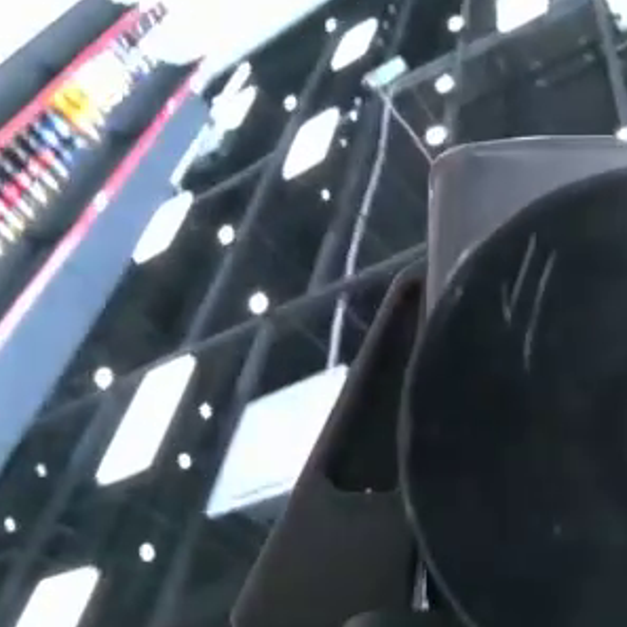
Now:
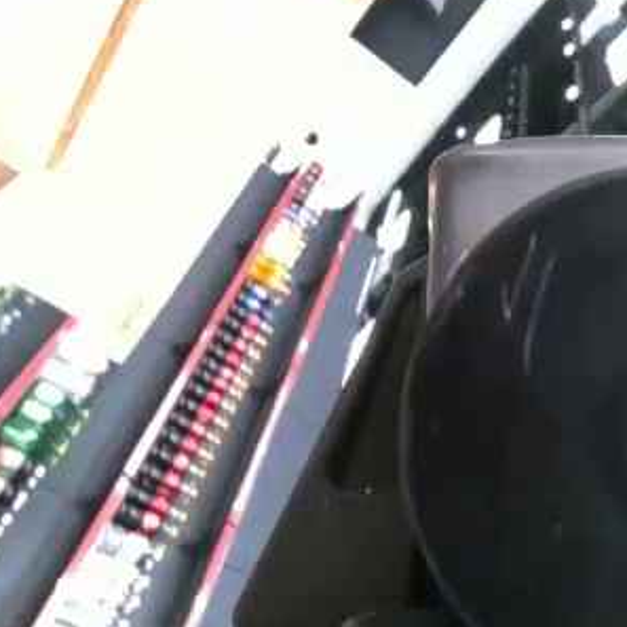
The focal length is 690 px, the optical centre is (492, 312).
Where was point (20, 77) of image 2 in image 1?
out of view
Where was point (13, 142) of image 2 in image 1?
out of view
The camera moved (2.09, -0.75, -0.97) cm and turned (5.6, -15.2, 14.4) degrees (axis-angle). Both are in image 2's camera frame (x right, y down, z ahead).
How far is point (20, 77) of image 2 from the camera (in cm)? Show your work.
Same point in image 1: out of view, so can't triangulate
Depth ~ 74.2 cm
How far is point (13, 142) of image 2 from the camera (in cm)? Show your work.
Same point in image 1: out of view, so can't triangulate
Depth ~ 78.1 cm
